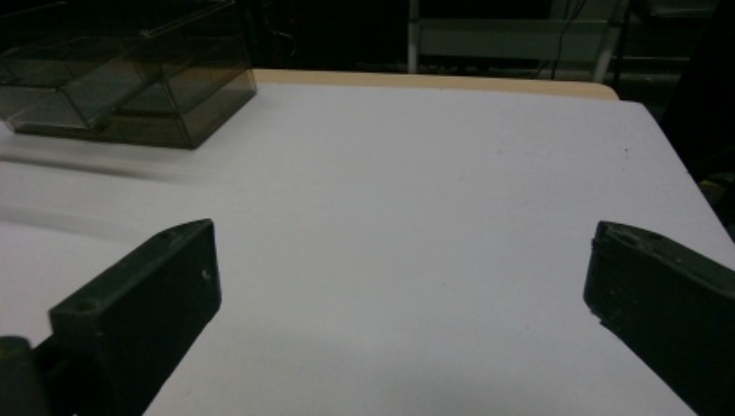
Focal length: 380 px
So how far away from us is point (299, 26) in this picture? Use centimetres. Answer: 180.3 centimeters
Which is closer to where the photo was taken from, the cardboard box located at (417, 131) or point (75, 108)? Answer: I can't spot any cardboard box.
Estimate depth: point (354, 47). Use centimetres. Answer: 181.8 centimeters
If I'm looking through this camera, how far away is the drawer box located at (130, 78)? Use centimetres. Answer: 28.9 centimeters
